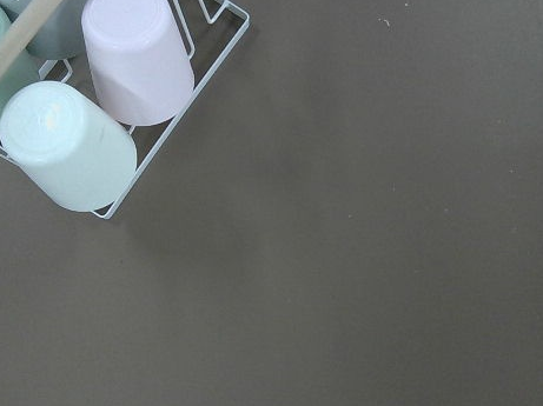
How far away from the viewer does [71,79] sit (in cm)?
49.2

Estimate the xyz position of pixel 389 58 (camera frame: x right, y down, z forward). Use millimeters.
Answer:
(108, -133, 507)

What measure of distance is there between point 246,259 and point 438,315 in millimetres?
169

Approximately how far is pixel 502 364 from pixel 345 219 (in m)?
0.17

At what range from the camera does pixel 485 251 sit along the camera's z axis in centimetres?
48.6

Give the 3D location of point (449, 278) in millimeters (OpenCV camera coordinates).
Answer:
(151, 64, 481)

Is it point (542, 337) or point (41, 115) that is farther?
point (542, 337)

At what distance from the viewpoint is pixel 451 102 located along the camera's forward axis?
0.50m

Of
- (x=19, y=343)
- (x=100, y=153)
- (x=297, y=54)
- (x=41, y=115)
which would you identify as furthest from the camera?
(x=297, y=54)

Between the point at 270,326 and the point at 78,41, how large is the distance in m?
0.28

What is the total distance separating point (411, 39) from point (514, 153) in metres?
0.14

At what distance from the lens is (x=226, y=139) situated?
48.9 centimetres

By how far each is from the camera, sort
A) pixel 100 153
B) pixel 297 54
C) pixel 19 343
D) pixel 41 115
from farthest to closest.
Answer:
pixel 297 54
pixel 19 343
pixel 100 153
pixel 41 115

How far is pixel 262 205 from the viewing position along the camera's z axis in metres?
0.48

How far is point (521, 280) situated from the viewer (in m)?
0.48

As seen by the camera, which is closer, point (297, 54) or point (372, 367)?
point (372, 367)

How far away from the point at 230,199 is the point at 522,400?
0.964 ft

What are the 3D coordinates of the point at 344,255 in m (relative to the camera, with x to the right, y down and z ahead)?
(0.063, 0.046, 0.479)

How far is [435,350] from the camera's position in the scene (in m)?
0.47

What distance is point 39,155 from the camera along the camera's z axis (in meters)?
0.33

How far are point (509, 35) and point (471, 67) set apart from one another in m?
0.05

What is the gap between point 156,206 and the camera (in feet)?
1.57

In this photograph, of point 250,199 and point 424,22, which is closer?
point 250,199
